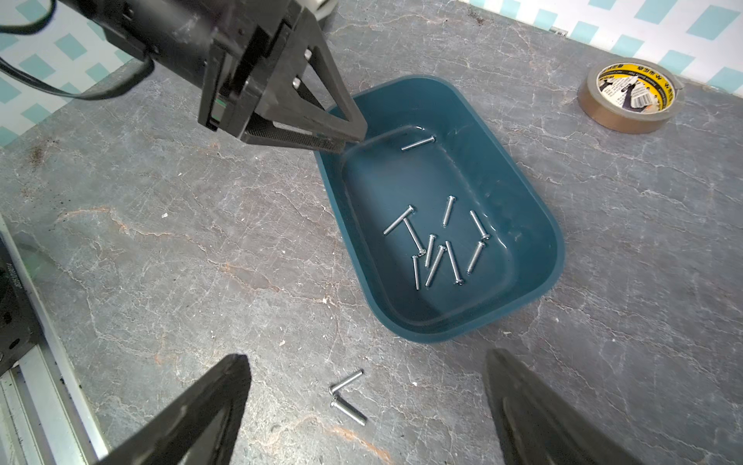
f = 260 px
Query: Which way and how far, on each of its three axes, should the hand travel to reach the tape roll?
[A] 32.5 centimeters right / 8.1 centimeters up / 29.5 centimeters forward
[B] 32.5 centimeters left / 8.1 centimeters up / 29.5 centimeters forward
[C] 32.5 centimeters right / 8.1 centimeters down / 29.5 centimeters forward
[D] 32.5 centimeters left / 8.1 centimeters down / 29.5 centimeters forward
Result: [A] 32.5 centimeters right / 8.1 centimeters up / 29.5 centimeters forward
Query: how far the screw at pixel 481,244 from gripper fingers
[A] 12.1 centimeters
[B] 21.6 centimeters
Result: [B] 21.6 centimeters
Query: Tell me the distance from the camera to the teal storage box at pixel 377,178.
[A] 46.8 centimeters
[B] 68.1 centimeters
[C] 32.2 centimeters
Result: [C] 32.2 centimeters
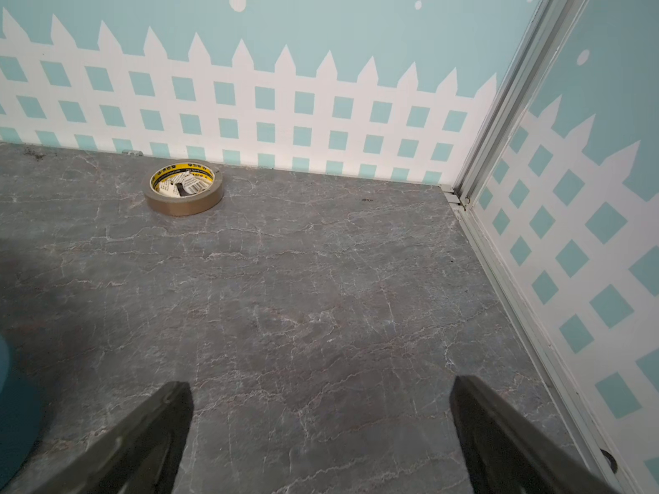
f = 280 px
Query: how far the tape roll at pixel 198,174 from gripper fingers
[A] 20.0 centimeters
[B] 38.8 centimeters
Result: [B] 38.8 centimeters
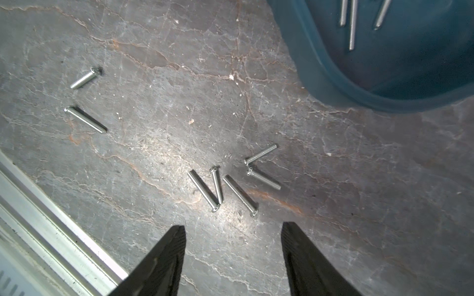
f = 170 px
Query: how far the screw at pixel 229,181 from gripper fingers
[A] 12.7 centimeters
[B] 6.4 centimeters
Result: [B] 6.4 centimeters
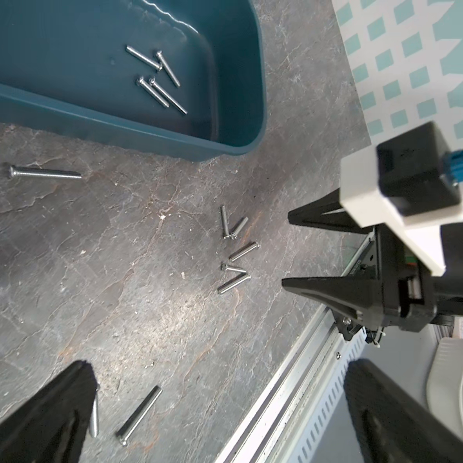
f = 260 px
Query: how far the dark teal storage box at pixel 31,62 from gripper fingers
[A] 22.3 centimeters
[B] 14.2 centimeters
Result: [A] 22.3 centimeters
